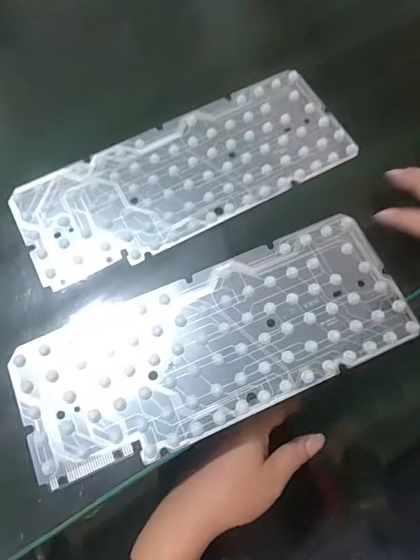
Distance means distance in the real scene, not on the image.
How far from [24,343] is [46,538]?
13.0cm

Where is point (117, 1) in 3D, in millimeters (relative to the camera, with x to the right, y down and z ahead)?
(-285, -857, 1254)

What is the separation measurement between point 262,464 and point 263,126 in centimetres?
28.5

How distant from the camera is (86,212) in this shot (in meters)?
0.342

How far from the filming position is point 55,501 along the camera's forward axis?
0.894 feet

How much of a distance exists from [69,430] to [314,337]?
0.609 feet

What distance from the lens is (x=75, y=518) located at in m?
0.270

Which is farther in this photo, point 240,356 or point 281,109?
point 281,109

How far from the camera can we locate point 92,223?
34.0 cm

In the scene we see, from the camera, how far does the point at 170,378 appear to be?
29.8cm

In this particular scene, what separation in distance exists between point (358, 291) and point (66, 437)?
0.236 m

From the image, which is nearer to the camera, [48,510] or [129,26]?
[48,510]

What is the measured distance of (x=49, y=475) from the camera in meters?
0.278

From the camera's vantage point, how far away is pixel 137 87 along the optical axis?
133.9cm

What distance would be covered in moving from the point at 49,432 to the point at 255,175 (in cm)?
25.4

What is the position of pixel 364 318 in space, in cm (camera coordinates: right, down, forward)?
(11.6, 2.8, 31.3)

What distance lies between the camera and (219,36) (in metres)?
2.006

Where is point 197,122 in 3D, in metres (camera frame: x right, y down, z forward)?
(-0.011, -0.143, 0.372)

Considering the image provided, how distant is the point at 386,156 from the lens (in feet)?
1.805

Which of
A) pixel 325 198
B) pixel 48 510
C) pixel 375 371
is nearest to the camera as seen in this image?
pixel 48 510

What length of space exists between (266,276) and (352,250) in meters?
0.073

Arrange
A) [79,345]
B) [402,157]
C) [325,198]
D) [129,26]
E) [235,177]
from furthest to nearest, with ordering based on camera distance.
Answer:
[129,26] → [325,198] → [402,157] → [235,177] → [79,345]

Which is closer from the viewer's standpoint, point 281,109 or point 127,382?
point 127,382
